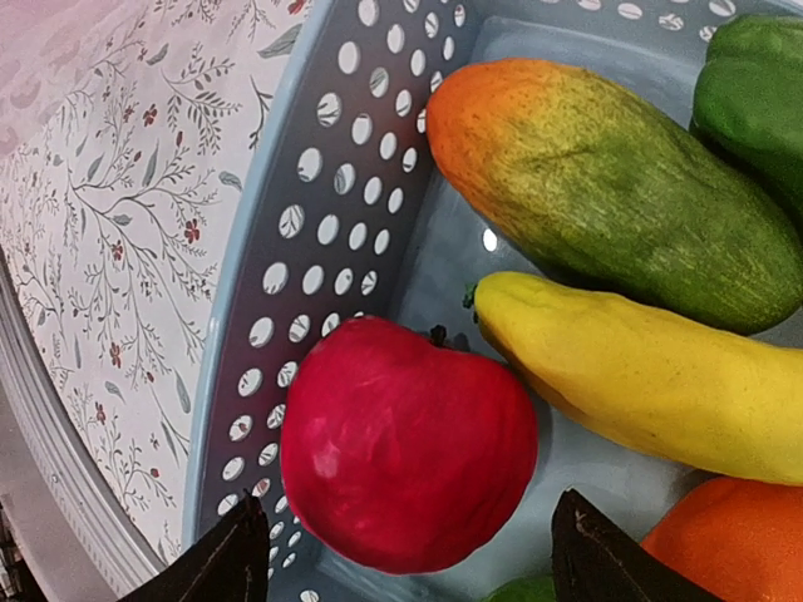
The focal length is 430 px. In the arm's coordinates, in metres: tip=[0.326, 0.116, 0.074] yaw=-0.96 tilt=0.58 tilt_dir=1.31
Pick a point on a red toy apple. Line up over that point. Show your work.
Red toy apple: at (410, 433)
Spot straight below the gripper: (408, 516)
Offset right in the picture ≈ 0.003 m
Offset up in the picture ≈ 0.024 m
Picture right, in the arm's axes = (cos(yaw), sin(yaw)) = (cos(-0.96), sin(-0.96)) = (0.574, -0.819)
Picture up, in the arm's axes = (-sin(yaw), cos(yaw)) = (0.819, 0.574)
Move = offset right × picture right + offset up × picture up = 0.003 × (0.574, -0.819) + 0.024 × (0.819, 0.574) = (0.021, 0.011) m
Goal = tip + move = (0.326, 0.116) + (0.021, 0.011) = (0.347, 0.127) m
Distance to move = √(0.021² + 0.011²) = 0.024 m
Lined up before moving (within 0.02 m)? 0.024 ≥ 0.02, so no
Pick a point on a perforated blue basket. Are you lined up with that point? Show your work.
Perforated blue basket: at (349, 225)
Spot straight below the gripper: (408, 516)
Offset right in the picture ≈ -0.027 m
Offset up in the picture ≈ 0.074 m
Picture right, in the arm's axes = (cos(yaw), sin(yaw)) = (cos(-0.96), sin(-0.96)) = (0.574, -0.819)
Picture up, in the arm's axes = (-sin(yaw), cos(yaw)) = (0.819, 0.574)
Move = offset right × picture right + offset up × picture up = -0.027 × (0.574, -0.819) + 0.074 × (0.819, 0.574) = (0.045, 0.065) m
Goal = tip + move = (0.326, 0.116) + (0.045, 0.065) = (0.371, 0.181) m
Distance to move = √(0.045² + 0.065²) = 0.079 m
Lined up (within 0.02 m)? 0.079 ≥ 0.02, so no
